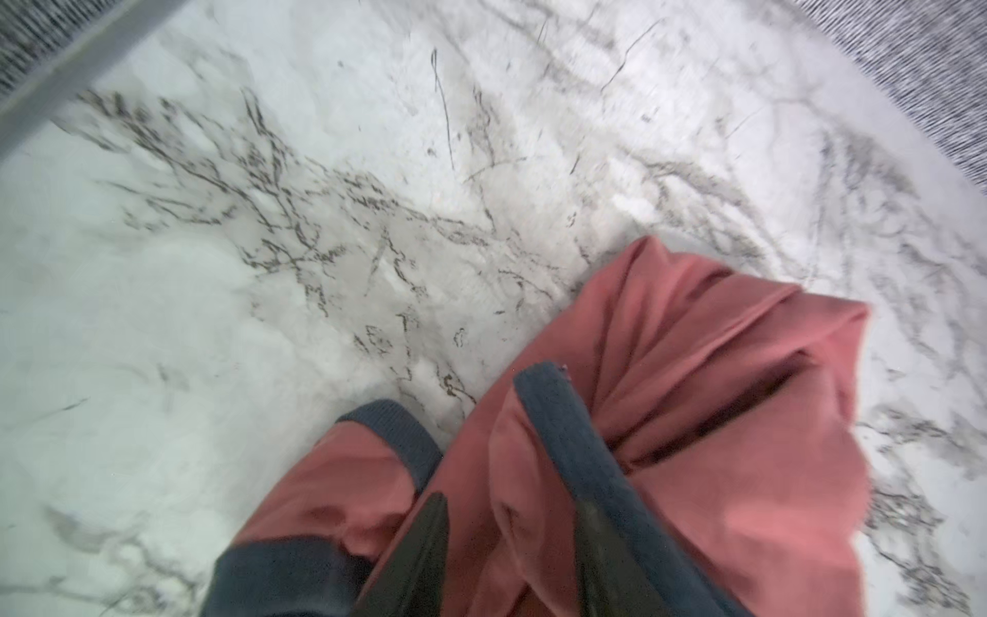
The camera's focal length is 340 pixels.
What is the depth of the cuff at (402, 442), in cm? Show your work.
Actual size ~ 3.7 cm
Edge pixels: (360, 406), (434, 470)
Size in the image = sqrt((434 - 360)**2 + (470 - 406)**2) = 98 px
Distance from the camera = focal length * actual size / size in the image = 340 * 3.7 / 98 = 12.8 cm
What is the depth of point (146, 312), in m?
0.13
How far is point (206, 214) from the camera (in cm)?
14.0
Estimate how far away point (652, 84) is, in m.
0.22
